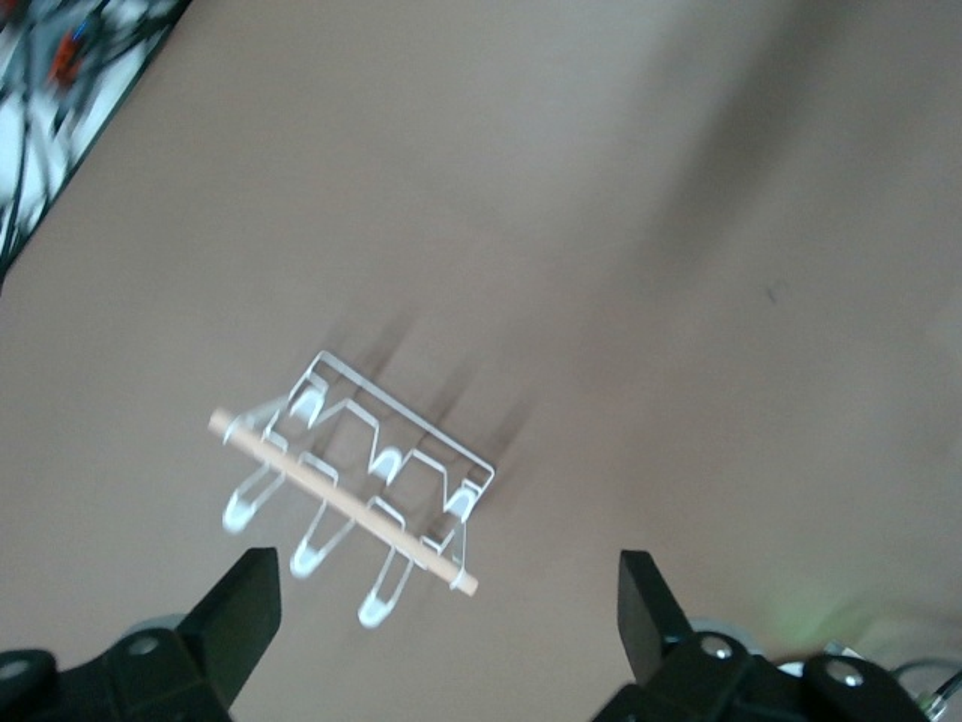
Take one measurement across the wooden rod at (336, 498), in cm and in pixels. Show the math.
True size ≈ 25.2 cm
Opposite edges: (211, 416), (475, 590)
Apparent size = √((475 − 211)² + (590 − 416)²) = 316 px
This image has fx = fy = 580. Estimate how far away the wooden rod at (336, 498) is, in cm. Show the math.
Distance = focal length × true size ÷ apparent size = 580 × 25.2 ÷ 316 = 46.3 cm
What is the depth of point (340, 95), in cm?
60.7
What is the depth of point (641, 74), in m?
0.62
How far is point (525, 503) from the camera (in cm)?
64.7
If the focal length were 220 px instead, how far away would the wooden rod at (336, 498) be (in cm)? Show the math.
Distance = focal length × true size ÷ apparent size = 220 × 25.2 ÷ 316 = 17.5 cm
